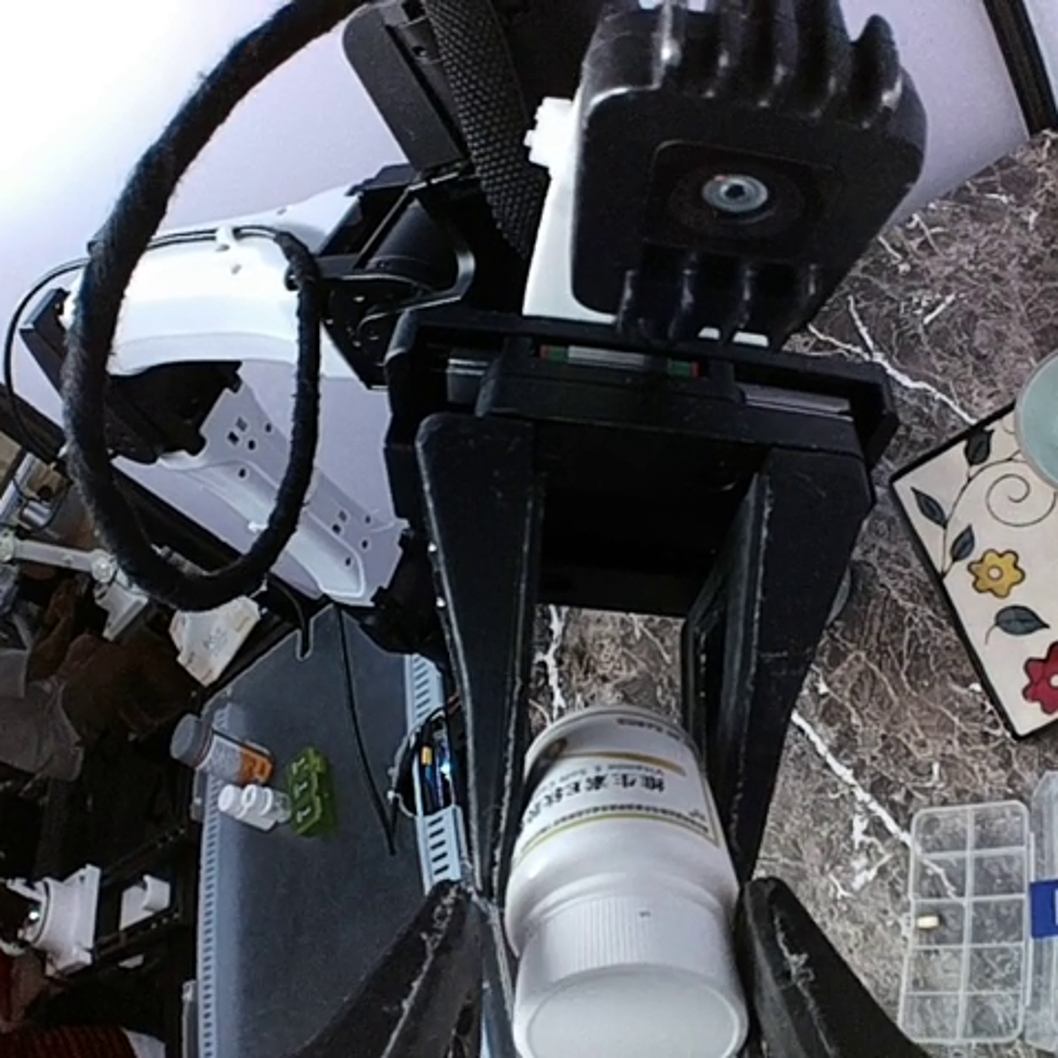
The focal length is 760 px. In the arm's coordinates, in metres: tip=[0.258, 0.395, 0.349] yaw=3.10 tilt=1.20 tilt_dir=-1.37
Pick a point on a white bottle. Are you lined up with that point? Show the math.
White bottle: at (622, 887)
Spot straight below the gripper: (608, 914)
Gap right in the picture ≈ 0.009 m
Gap up in the picture ≈ 0.000 m
Picture right, in the arm's axes = (cos(yaw), sin(yaw)) = (cos(3.10), sin(3.10)) = (-0.999, 0.042)
Picture up, in the arm's axes = (-sin(yaw), cos(yaw)) = (-0.042, -0.999)
Move = gap right × picture right + gap up × picture up = 0.009 × (-0.999, 0.042) + 0.000 × (-0.042, -0.999) = (-0.009, 0.000) m
Goal = tip + move = (0.258, 0.395) + (-0.009, 0.000) = (0.249, 0.395) m
Distance to move = √((-0.009)² + 0.000²) = 0.009 m
Lined up (within 0.02 m)? 0.009 < 0.02, so yes
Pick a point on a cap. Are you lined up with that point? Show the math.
Cap: at (629, 975)
Spot straight below the gripper: (608, 914)
Gap right in the picture ≈ 0.011 m
Gap up in the picture ≈ -0.011 m
Picture right, in the arm's axes = (cos(yaw), sin(yaw)) = (cos(3.10), sin(3.10)) = (-0.999, 0.042)
Picture up, in the arm's axes = (-sin(yaw), cos(yaw)) = (-0.042, -0.999)
Move = gap right × picture right + gap up × picture up = 0.011 × (-0.999, 0.042) + (-0.011) × (-0.042, -0.999) = (-0.011, 0.011) m
Goal = tip + move = (0.258, 0.395) + (-0.011, 0.011) = (0.247, 0.406) m
Distance to move = √((-0.011)² + 0.011²) = 0.016 m
Lined up (within 0.02 m)? 0.016 < 0.02, so yes
